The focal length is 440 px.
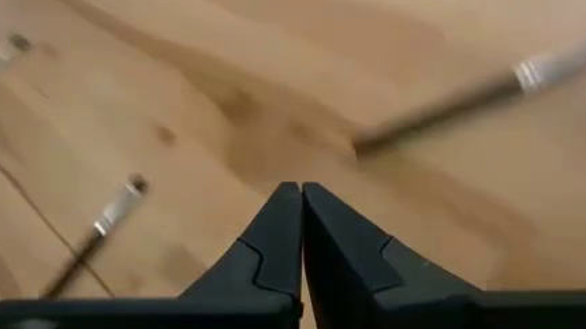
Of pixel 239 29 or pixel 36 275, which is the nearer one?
pixel 36 275

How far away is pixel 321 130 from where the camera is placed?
0.766 ft

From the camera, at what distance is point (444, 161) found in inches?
8.29

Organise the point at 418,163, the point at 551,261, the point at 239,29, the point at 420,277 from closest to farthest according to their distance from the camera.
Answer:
the point at 420,277 → the point at 551,261 → the point at 418,163 → the point at 239,29

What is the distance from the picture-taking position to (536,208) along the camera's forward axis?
19.3 cm

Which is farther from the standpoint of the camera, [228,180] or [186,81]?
[186,81]

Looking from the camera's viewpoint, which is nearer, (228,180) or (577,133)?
(577,133)

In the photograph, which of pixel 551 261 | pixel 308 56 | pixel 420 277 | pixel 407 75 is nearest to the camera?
pixel 420 277

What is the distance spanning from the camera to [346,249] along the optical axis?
0.074 metres

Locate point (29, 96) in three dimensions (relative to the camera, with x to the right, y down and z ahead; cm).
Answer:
(-19.0, -4.9, 30.5)

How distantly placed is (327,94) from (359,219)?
6.41 inches

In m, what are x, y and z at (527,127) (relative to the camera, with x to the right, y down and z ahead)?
(0.106, -0.017, 0.207)

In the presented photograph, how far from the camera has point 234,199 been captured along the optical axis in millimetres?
231

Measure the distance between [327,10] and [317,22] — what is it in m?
0.010

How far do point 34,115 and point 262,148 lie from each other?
0.175 m

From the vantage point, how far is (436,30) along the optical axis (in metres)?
0.239

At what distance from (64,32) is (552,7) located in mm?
323

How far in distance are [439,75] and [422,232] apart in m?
0.082

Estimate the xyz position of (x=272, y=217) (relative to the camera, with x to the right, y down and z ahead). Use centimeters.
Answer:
(-0.4, 1.0, 8.5)

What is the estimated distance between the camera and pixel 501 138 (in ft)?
0.682

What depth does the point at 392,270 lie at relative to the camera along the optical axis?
0.067 meters

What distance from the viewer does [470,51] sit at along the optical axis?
0.229 meters

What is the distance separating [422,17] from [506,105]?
69 millimetres
